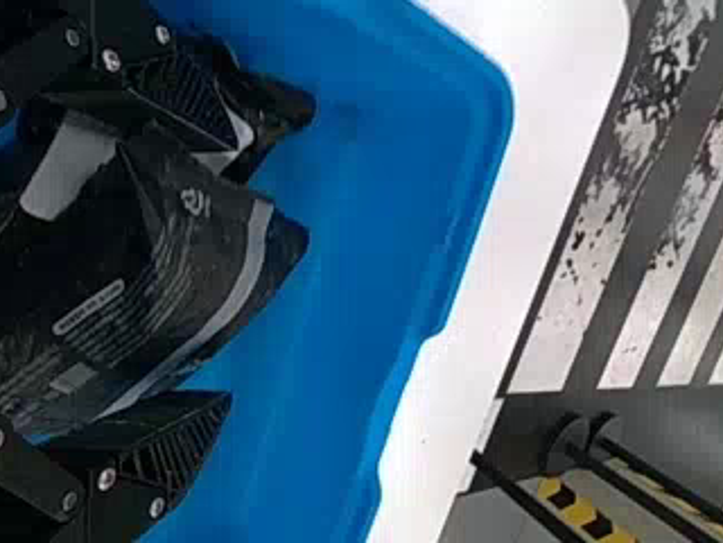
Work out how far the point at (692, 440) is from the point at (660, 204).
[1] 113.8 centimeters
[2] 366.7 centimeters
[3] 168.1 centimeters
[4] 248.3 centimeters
[4] 248.3 centimeters
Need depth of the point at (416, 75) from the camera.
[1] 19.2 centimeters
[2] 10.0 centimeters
[1] 19.2 centimeters
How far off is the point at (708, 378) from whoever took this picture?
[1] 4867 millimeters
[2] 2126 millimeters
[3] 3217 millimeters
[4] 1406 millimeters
[3] 3217 millimeters
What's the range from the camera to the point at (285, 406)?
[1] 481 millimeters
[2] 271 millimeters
[2] 271 millimeters
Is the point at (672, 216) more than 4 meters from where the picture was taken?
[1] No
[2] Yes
[1] No
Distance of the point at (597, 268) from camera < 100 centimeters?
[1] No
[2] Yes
[1] No
